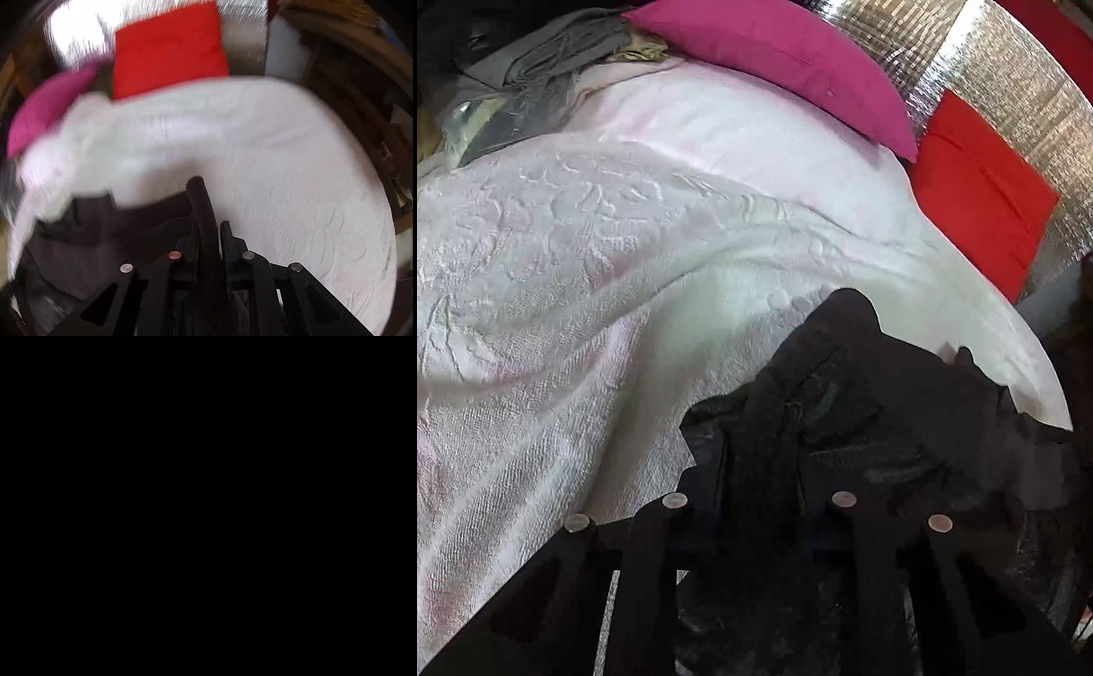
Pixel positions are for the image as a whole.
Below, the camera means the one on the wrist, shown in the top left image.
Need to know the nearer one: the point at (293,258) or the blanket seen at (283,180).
The point at (293,258)

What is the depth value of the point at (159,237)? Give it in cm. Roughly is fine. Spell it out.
Sixteen centimetres

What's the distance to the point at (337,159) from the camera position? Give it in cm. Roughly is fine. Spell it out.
Twenty-one centimetres

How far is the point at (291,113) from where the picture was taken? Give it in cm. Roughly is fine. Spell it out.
Twenty-seven centimetres

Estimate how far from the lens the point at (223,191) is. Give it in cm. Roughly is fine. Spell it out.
Twenty centimetres

